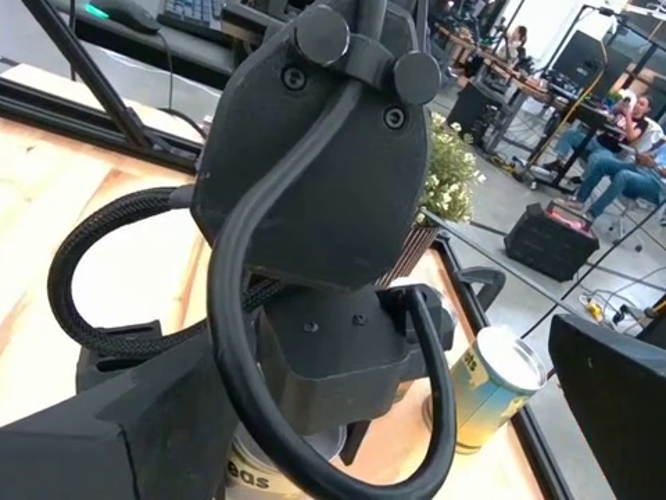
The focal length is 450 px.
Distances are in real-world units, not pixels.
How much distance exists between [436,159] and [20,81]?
2.017 feet

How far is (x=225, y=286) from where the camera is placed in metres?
0.086

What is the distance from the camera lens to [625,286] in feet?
10.583

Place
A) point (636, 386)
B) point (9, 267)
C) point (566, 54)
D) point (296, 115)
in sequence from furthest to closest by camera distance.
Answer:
point (566, 54), point (9, 267), point (296, 115), point (636, 386)

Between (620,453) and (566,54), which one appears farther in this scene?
(566,54)

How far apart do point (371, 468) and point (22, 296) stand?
0.337m

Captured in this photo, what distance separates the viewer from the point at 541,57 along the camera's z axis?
15.408 ft

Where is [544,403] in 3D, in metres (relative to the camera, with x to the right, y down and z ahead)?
(0.928, 0.672, 1.887)

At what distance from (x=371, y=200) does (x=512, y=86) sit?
17.194 feet

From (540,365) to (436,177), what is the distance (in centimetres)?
25.1

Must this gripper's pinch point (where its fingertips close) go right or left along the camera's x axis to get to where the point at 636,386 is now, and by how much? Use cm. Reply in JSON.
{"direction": "right", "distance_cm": 3.4}

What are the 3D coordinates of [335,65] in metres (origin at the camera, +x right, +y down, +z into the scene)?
(0.001, -0.044, 0.107)

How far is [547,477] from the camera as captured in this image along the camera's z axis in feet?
1.479

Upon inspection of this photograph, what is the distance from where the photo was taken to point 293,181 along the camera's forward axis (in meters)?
0.106

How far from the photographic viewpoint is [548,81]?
14.087ft

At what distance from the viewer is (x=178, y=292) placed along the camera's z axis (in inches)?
19.18

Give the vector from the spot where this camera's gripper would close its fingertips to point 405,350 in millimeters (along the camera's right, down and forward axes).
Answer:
(9, 19, 61)

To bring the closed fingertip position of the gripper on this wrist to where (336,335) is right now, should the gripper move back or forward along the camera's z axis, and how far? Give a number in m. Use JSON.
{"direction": "forward", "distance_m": 0.058}

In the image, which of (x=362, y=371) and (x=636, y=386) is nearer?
(x=636, y=386)

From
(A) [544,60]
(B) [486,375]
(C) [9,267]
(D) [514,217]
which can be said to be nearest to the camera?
(B) [486,375]

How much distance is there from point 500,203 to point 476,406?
12.182ft

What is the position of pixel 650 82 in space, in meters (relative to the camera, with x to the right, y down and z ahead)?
(3.278, -1.730, 4.369)

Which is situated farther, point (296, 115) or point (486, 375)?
point (486, 375)

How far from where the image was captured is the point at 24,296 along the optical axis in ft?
1.362

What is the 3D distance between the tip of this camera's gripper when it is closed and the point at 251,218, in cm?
4.6

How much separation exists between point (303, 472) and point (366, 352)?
0.288 ft

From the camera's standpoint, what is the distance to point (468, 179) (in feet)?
1.842
